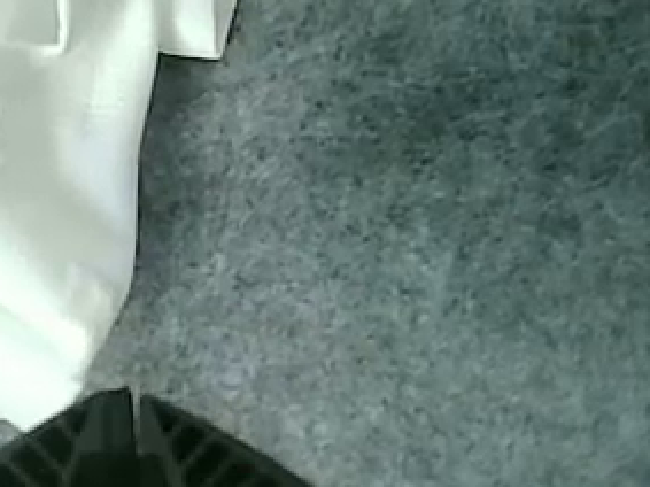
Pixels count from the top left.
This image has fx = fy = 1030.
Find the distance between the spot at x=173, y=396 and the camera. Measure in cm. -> 20.4 cm
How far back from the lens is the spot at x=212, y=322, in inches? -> 7.9 in
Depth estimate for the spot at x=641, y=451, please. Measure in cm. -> 20.6 cm
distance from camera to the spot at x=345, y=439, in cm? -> 20.4 cm
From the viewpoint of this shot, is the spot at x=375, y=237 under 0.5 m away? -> yep
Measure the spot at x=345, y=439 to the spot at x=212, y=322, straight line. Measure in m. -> 0.035 m
